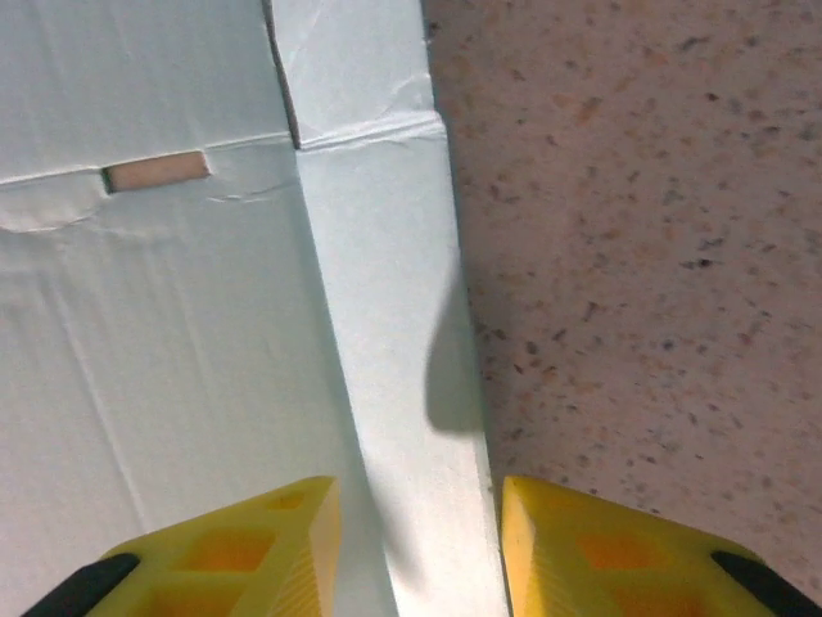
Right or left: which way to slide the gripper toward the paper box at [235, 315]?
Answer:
left
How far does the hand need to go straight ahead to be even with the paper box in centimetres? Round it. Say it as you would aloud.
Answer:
three centimetres
